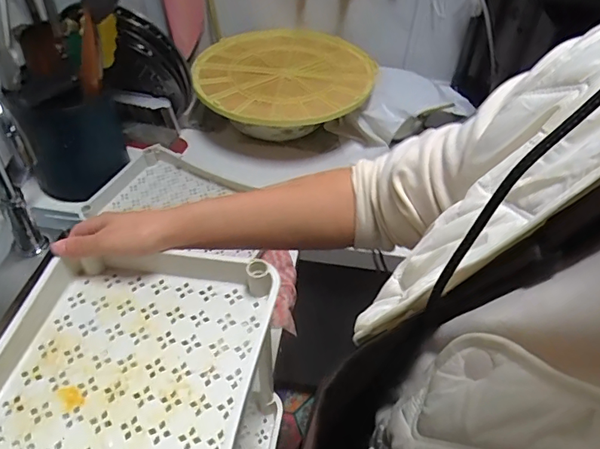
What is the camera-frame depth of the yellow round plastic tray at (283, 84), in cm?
106.7
